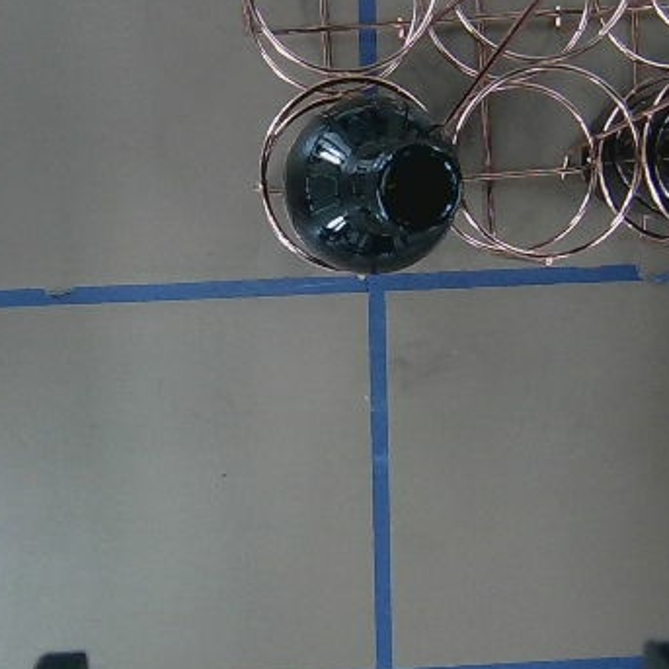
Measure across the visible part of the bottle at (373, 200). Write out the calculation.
Physical span ≈ 7.1 cm
Opposite edges: (373, 96), (373, 272)
Span in pixels = 272 - 96 = 176 px
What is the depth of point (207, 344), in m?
0.523
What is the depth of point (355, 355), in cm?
52.6
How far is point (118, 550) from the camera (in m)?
0.533
